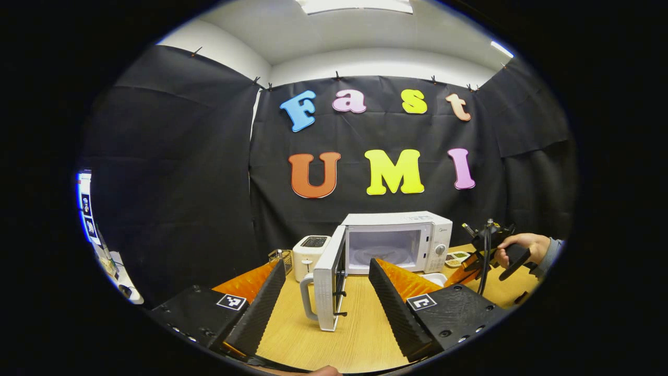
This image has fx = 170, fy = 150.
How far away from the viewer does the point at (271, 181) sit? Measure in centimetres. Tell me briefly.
Somewhere near 99.8 cm.

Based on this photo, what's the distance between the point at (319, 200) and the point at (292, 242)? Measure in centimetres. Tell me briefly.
About 34.4 cm, straight-line.

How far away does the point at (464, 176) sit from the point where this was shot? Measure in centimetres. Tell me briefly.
Approximately 80.9 cm.

